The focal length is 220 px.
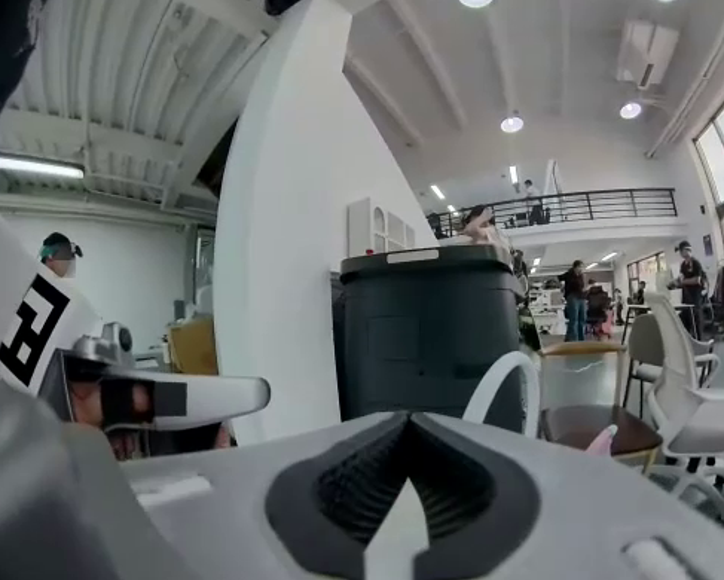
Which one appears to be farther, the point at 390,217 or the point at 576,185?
the point at 576,185

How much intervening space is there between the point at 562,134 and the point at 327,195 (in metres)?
6.395

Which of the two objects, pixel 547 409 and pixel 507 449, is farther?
pixel 547 409

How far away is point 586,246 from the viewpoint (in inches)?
143.46

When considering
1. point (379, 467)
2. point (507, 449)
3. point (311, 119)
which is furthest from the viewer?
point (311, 119)

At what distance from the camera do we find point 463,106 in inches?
157.27

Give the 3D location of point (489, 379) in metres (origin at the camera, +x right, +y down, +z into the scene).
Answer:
(0.106, 0.076, 0.160)

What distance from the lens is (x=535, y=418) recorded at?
8.82 inches

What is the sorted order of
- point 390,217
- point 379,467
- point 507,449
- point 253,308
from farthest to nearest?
point 390,217, point 253,308, point 379,467, point 507,449

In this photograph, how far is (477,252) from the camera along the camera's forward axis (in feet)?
1.617

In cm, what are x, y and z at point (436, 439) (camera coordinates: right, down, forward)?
(2.8, 6.0, 7.5)

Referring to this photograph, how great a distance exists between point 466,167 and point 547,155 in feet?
6.924

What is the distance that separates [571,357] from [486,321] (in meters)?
0.606

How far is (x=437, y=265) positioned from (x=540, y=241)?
5481 millimetres

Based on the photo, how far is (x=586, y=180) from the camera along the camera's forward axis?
11.396 feet

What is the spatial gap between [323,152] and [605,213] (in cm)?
636.4

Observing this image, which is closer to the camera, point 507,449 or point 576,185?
point 507,449

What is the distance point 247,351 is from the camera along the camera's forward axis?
1.491 ft

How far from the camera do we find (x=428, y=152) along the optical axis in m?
5.259

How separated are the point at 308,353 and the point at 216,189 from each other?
2.964 meters

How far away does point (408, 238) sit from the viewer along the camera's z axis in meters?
2.650

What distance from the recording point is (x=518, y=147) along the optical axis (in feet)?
13.739

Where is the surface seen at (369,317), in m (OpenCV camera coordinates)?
(0.020, 0.079, 0.642)
